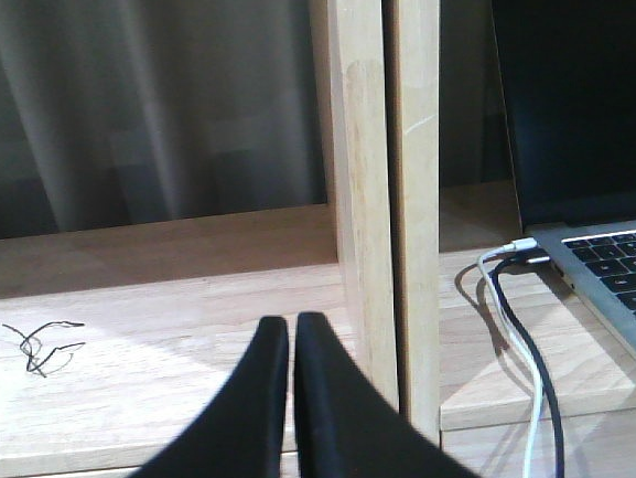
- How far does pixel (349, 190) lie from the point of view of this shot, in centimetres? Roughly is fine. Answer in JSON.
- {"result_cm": 26}
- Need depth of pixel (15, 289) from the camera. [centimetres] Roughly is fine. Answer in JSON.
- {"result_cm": 48}
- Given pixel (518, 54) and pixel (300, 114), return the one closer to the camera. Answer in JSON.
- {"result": "pixel (518, 54)"}
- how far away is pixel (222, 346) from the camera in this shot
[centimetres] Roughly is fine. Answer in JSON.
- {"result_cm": 39}
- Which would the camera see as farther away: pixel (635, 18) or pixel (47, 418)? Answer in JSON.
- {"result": "pixel (635, 18)"}
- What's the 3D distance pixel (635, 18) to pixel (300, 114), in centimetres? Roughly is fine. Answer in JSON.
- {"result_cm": 32}
